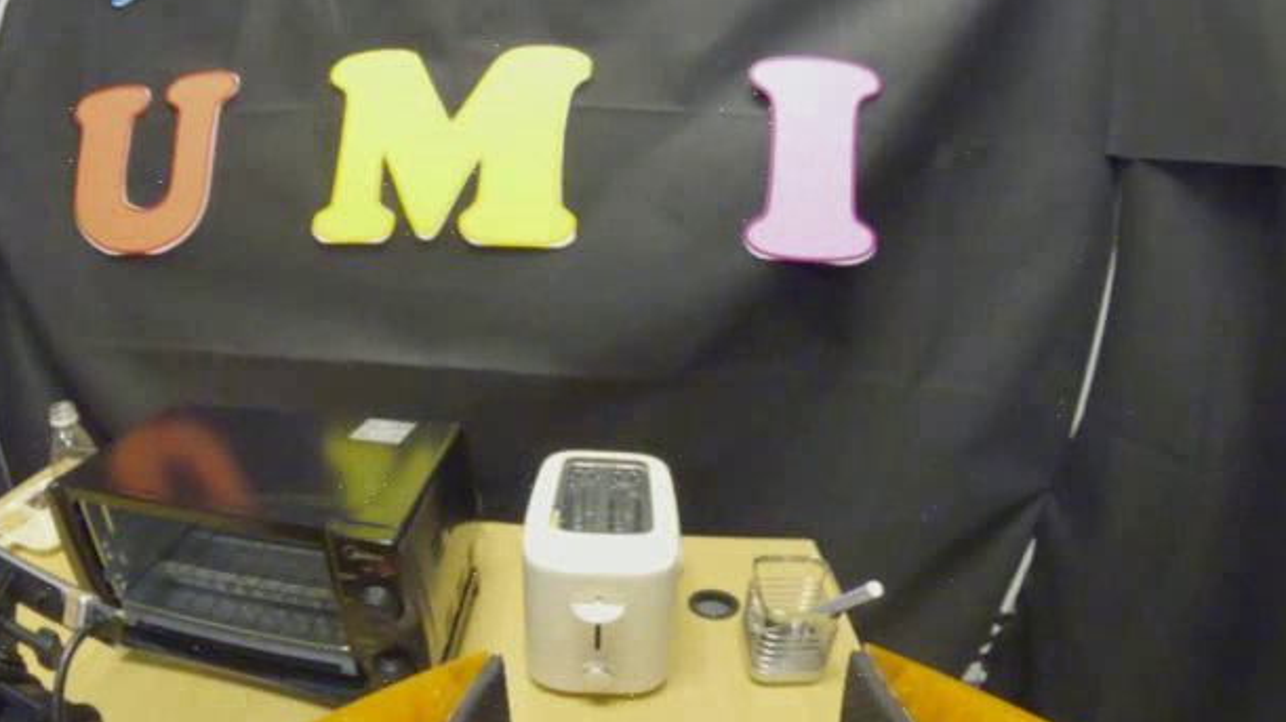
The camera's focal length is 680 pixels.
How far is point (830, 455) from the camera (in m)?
0.881
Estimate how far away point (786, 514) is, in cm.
90.3
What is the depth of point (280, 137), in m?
0.742
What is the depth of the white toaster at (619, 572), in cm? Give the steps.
Physical span: about 11.2 cm
Edge pixels: (525, 572), (678, 572)
Apparent span = 678 - 525 = 153 px
Depth = focal length * physical span / apparent span = 680 * 11.2 / 153 = 49.8 cm
